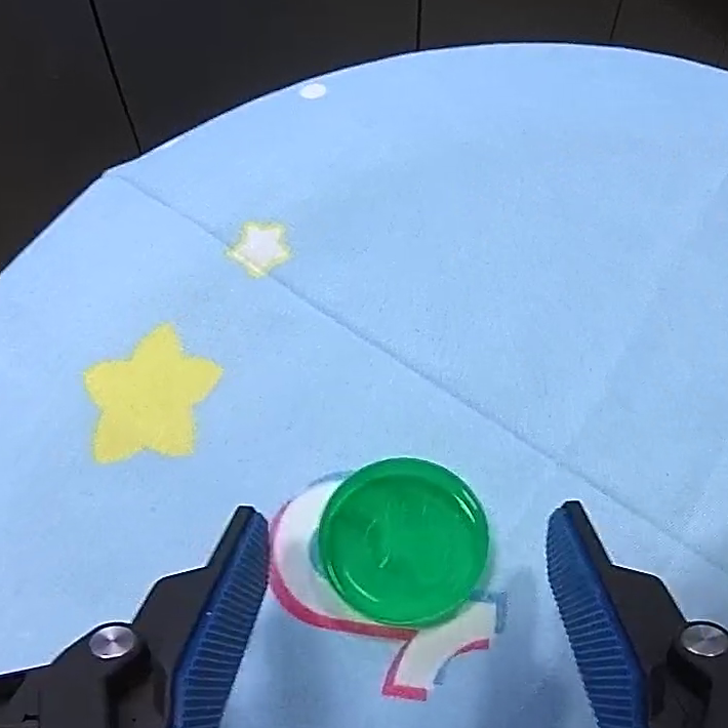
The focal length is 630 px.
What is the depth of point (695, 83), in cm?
23.3
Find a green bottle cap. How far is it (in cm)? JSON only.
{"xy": [402, 529], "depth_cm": 13.7}
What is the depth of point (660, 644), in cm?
8.1
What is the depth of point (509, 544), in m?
0.139
